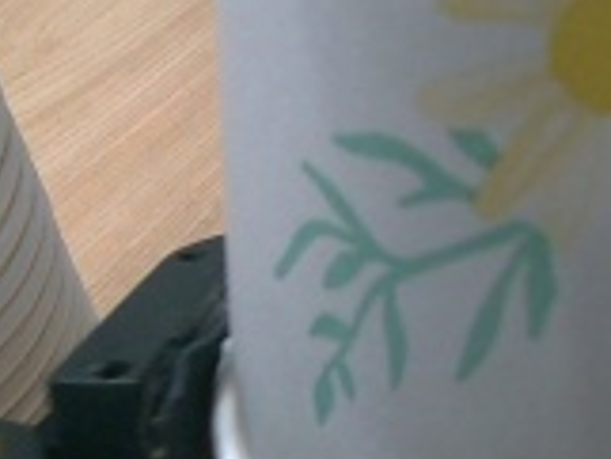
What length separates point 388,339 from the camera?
56 millimetres

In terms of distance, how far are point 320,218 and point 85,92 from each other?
24.7cm

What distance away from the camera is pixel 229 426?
81mm

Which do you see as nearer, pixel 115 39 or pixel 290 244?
pixel 290 244

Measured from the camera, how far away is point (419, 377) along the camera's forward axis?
0.056 m

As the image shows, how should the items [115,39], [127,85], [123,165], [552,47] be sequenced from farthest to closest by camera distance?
[115,39] → [127,85] → [123,165] → [552,47]

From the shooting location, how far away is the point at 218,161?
261 mm

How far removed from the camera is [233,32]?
5.9 centimetres

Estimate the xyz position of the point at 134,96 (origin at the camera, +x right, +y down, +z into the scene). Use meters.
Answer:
(-0.053, -0.042, 0.286)

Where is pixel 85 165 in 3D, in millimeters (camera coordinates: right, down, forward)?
(-62, -18, 263)

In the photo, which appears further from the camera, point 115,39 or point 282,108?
point 115,39

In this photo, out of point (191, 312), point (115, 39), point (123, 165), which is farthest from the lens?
point (115, 39)

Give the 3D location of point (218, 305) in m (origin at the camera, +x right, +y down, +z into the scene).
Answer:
(-0.009, 0.008, 0.091)

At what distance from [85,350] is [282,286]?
30 mm

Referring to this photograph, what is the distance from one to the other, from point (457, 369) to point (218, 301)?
42mm

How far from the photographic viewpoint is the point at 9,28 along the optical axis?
31.9cm

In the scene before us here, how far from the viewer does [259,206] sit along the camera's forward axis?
6.1 cm

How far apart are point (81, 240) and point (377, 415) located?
0.626 ft

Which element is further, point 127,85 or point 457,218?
point 127,85

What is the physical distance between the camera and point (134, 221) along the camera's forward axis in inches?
9.58

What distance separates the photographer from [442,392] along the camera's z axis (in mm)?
55

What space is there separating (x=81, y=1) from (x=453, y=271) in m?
0.306
